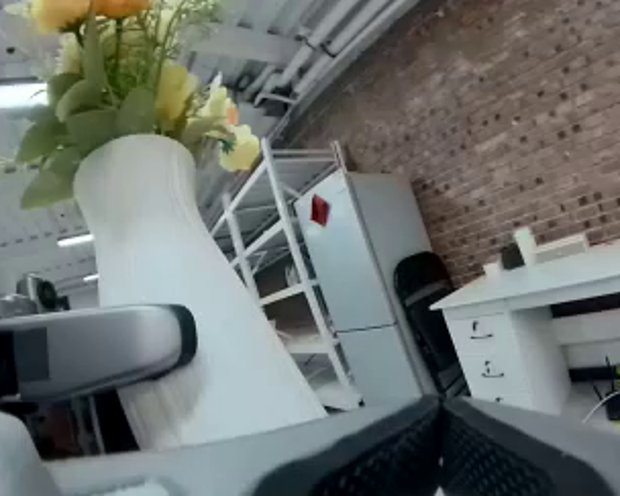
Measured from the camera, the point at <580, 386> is 1.15 m away.
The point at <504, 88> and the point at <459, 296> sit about 1.18 m from each other.
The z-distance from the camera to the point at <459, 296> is 1.30 m.
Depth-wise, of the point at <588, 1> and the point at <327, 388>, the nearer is the point at <588, 1>.
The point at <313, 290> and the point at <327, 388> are 1.00 m apart.
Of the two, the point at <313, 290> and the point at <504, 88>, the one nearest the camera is the point at <504, 88>.
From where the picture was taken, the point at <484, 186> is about 1.56 m away.
